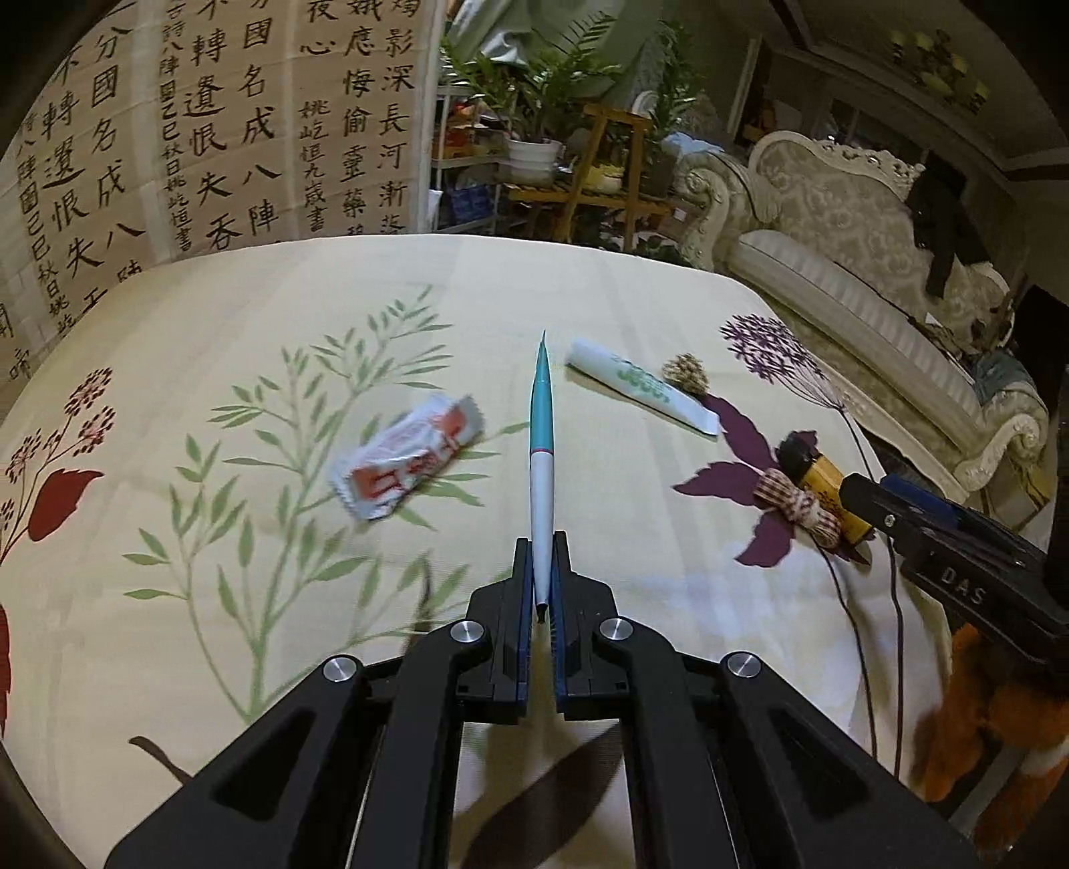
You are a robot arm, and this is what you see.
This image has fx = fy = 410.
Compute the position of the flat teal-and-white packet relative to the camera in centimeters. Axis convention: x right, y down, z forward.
(0.1, 0.4, 13.7)

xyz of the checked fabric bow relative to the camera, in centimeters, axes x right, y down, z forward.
(13.1, 2.8, 17.5)

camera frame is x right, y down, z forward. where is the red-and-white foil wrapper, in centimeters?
(-5.3, 0.5, 16.1)

